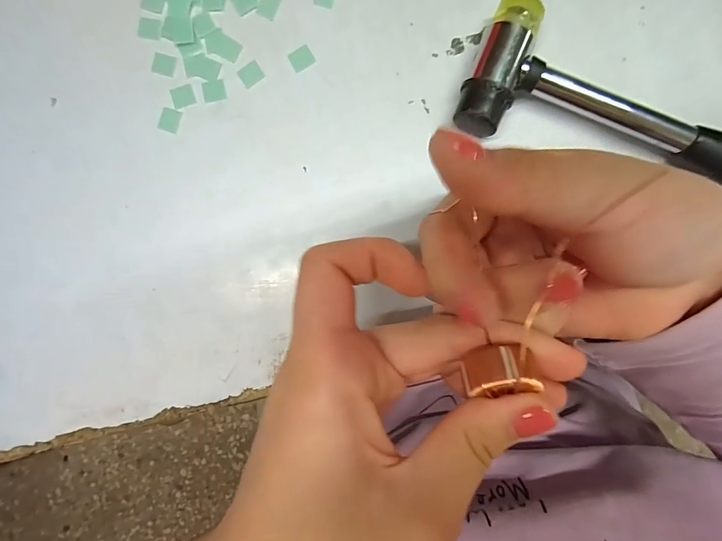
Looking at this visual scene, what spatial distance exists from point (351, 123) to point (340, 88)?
1.9cm

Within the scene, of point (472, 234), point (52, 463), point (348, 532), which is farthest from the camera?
point (52, 463)

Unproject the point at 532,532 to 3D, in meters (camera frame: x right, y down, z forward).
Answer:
(0.073, 0.111, 0.164)

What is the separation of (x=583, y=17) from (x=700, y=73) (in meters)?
0.066

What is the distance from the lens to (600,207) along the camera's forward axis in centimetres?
10.9

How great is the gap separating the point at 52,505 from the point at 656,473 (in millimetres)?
1276

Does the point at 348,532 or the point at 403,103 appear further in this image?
the point at 403,103

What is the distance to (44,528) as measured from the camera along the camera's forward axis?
0.985 metres

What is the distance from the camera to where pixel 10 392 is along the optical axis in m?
0.208

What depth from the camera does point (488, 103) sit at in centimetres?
17.4

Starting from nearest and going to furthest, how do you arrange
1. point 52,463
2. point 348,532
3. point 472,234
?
point 348,532, point 472,234, point 52,463

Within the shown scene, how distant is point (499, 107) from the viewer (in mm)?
175

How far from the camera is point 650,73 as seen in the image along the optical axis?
0.193 metres

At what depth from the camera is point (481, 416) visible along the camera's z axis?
118 millimetres

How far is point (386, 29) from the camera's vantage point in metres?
0.198

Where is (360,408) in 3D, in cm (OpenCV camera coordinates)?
(0.0, 3.8, 10.6)

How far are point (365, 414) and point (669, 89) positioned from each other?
0.718 feet

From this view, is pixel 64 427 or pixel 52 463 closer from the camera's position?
pixel 64 427

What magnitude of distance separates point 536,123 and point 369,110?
8.5 cm

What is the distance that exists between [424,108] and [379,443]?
0.528ft

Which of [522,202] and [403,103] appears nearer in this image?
[522,202]

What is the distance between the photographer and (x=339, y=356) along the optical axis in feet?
0.353

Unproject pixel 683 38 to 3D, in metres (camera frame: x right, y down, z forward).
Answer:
(0.160, -0.115, 0.192)
